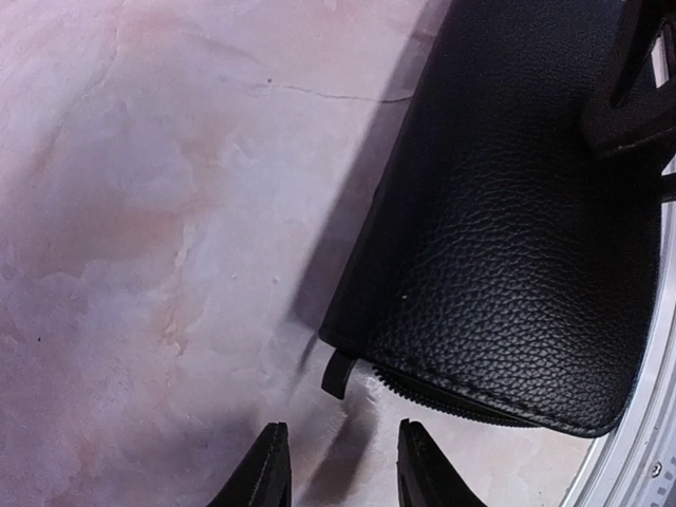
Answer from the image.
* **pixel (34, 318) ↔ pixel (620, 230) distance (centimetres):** 19.3
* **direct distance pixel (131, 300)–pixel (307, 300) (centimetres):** 5.3
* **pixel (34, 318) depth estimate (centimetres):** 8.8
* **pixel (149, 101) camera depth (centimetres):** 10.5
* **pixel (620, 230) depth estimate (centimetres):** 10.2
